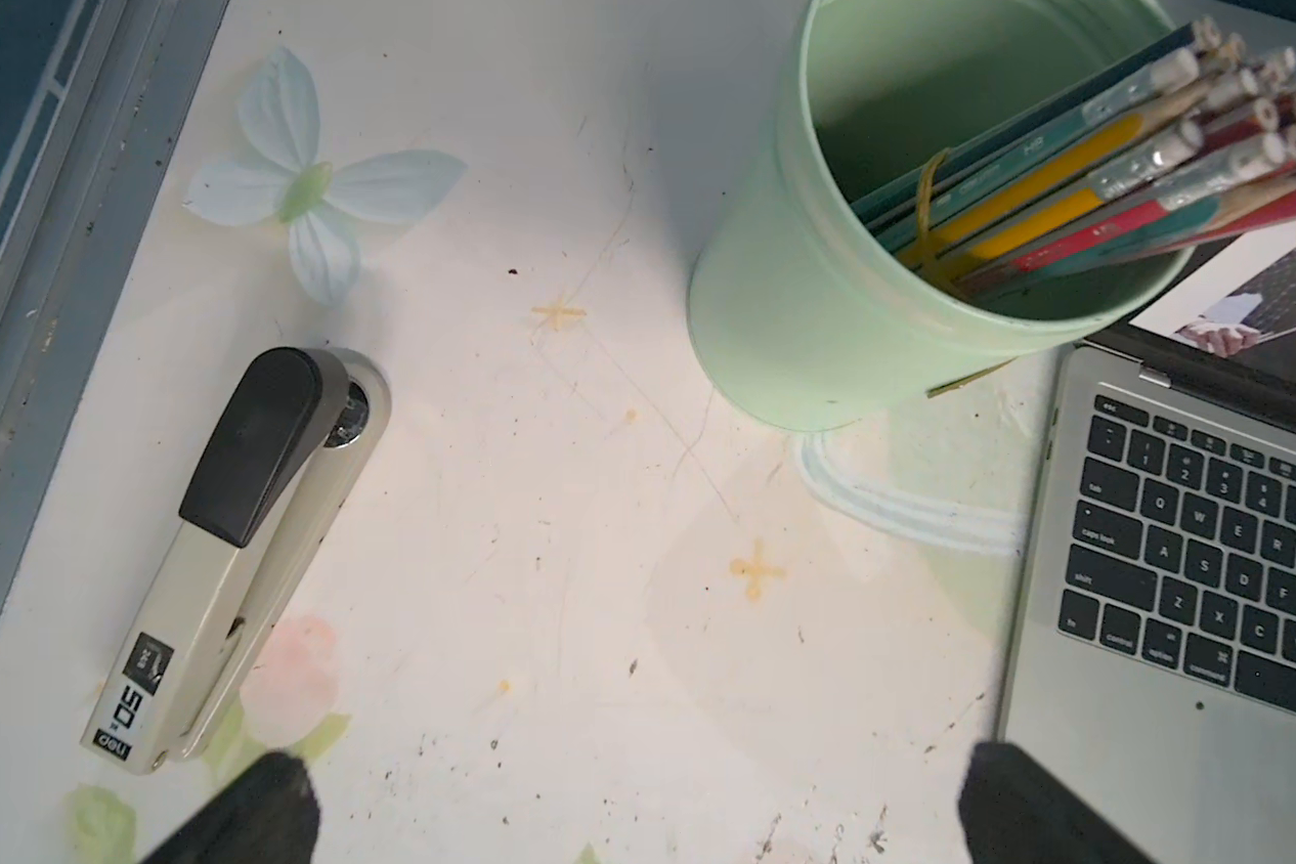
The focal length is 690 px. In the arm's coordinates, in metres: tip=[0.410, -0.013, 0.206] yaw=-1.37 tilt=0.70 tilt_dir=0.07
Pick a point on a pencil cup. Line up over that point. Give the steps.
Pencil cup: pixel (970, 10)
Spot straight below the gripper: (585, 612)
Gap right in the picture ≈ 0.102 m
Gap up in the picture ≈ 0.165 m
Picture right, in the arm's axes = (cos(yaw), sin(yaw)) = (cos(-1.37), sin(-1.37)) = (0.199, -0.980)
Picture up, in the arm's axes = (-sin(yaw), cos(yaw)) = (0.980, 0.199)
Move = gap right * picture right + gap up * picture up = 0.102 * (0.199, -0.980) + 0.165 * (0.980, 0.199) = (0.182, -0.067) m
Target = tip + move = (0.410, -0.013) + (0.182, -0.067) = (0.592, -0.080) m
Distance to move = sqrt(0.182^2 + (-0.067)^2) = 0.194 m
Lined up already (within 0.02 m)? 0.194 >= 0.02, so no
